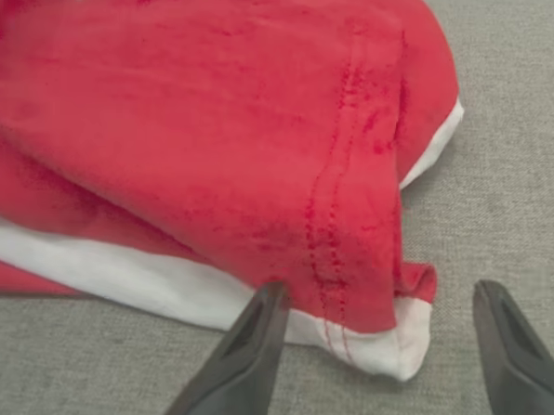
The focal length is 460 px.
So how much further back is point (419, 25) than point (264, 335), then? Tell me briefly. About 73 millimetres.
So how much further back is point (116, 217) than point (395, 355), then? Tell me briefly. About 45 millimetres.
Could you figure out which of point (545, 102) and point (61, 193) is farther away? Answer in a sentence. I think point (545, 102).
